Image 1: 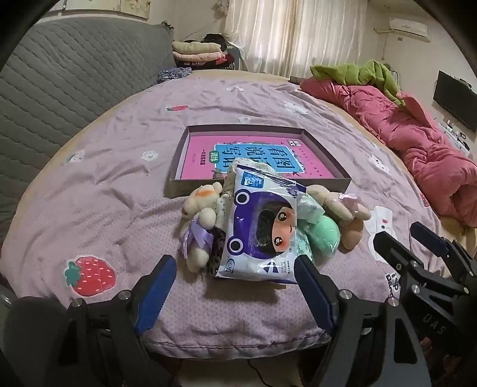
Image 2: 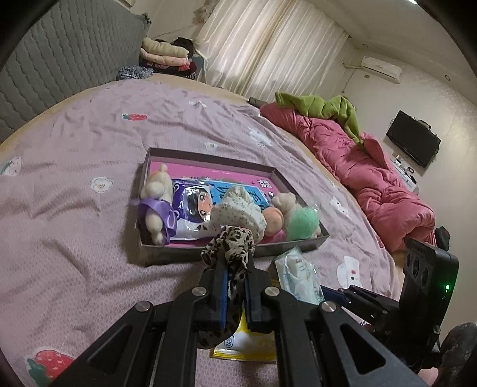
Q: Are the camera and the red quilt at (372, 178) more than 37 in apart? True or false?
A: false
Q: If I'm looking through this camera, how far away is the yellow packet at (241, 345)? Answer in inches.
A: 5.6 in
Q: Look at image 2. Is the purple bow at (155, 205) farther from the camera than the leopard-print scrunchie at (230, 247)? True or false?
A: true
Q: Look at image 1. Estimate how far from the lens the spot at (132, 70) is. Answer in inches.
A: 26.8 in
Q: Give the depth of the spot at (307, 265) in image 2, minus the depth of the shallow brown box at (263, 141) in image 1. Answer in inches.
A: -9.8 in
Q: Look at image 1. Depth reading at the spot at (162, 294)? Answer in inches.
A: 3.5 in
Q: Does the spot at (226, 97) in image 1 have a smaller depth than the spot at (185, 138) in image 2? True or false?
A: false
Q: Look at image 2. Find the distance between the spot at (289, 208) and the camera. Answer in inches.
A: 12.1 in
